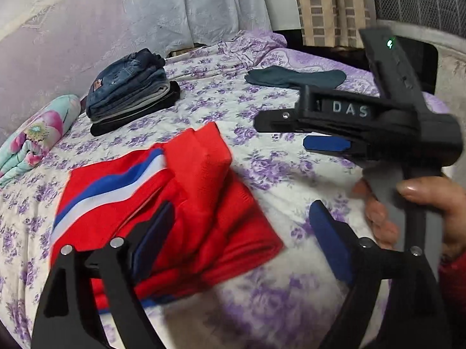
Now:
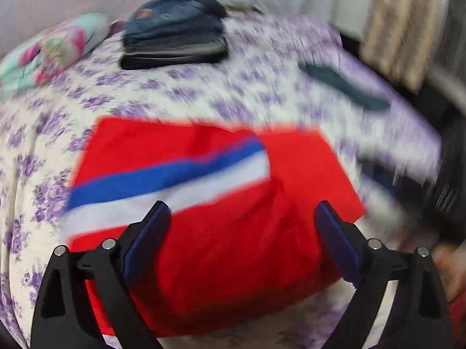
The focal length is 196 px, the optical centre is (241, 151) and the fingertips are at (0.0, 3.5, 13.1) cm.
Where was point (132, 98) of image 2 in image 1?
[103, 156]
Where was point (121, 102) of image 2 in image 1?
[95, 161]
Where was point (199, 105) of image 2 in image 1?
[149, 144]
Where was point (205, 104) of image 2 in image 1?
[154, 140]
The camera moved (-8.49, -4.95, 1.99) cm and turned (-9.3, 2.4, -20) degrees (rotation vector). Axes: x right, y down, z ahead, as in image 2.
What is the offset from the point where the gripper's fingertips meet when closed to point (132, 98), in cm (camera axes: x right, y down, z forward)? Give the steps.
Match in image 1: (103, 156)
Lens distortion: too large to triangulate
Depth ≈ 27.0 cm
Right of the camera ≈ -17.3 cm
Down from the camera ≈ -8.5 cm
Offset = (right, down, depth) - fingertips = (-17.3, -8.5, 27.0) - (0.0, 3.5, 13.1) = (-17.3, -12.0, 13.9) cm
Is that point where the fingertips would close? no
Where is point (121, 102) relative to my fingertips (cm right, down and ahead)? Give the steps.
Match in image 1: (95, 161)
Lens distortion: too large to triangulate
Depth ≈ 26.0 cm
Right of the camera ≈ -19.0 cm
Down from the camera ≈ -7.8 cm
Offset = (right, down, depth) - fingertips = (-19.0, -7.8, 26.0) - (0.0, 3.5, 13.1) = (-19.0, -11.3, 12.9) cm
Is that point where the fingertips would close? no
